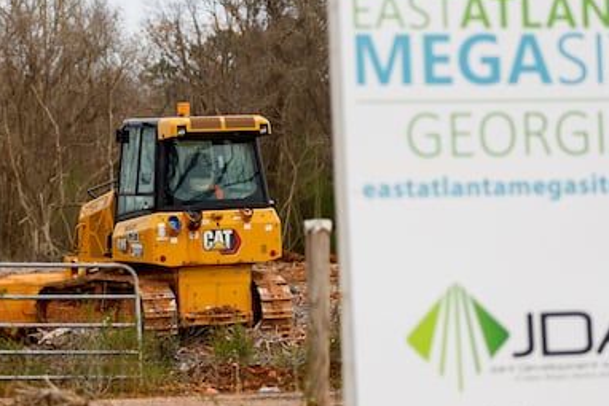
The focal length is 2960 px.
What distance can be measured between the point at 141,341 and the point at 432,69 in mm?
18129

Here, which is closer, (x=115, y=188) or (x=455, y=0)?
(x=455, y=0)

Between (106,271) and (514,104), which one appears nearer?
(514,104)

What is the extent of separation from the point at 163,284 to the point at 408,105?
24.1 meters

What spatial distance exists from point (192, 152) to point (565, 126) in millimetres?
24814

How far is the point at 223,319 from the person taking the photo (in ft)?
119

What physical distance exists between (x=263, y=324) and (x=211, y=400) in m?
13.1

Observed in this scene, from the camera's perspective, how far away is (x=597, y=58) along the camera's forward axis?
12479mm

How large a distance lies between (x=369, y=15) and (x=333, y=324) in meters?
19.5

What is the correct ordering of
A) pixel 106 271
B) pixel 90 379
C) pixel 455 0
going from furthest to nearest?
pixel 106 271, pixel 90 379, pixel 455 0

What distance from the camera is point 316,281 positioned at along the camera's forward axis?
13.4 meters

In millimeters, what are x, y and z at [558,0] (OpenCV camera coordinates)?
(1069, -851, 12436)

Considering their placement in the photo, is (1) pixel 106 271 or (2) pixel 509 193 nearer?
(2) pixel 509 193

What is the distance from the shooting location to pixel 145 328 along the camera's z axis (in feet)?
110

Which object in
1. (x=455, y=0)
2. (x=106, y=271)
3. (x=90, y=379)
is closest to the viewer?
(x=455, y=0)

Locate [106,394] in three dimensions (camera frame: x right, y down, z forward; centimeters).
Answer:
(-173, 166, 2574)

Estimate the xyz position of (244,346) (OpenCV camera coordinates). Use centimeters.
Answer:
(-63, 152, 3137)

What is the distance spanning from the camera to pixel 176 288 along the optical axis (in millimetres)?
36316

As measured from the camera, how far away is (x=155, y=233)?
3559 centimetres

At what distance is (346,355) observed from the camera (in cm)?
1213

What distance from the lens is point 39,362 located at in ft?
97.3

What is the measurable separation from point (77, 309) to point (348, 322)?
77.7 ft

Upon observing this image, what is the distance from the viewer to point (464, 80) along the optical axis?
12.2 meters
